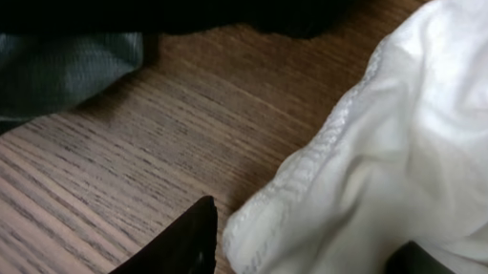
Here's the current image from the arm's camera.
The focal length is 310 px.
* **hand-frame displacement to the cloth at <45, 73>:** left: 68 millimetres, then up: 41 millimetres, then forward: 11 millimetres
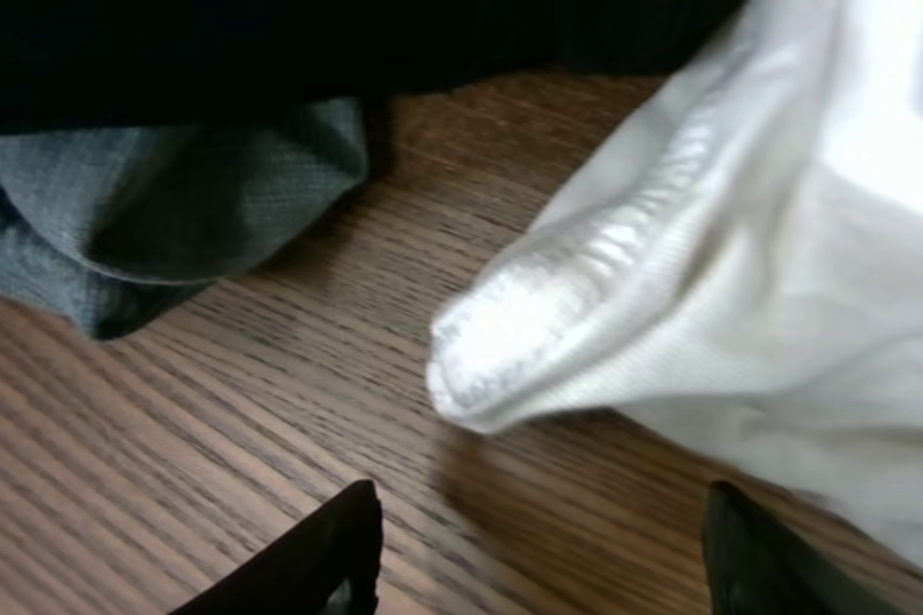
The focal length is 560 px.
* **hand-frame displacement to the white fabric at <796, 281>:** right: 37 millimetres, then up: 41 millimetres, then forward: 3 millimetres
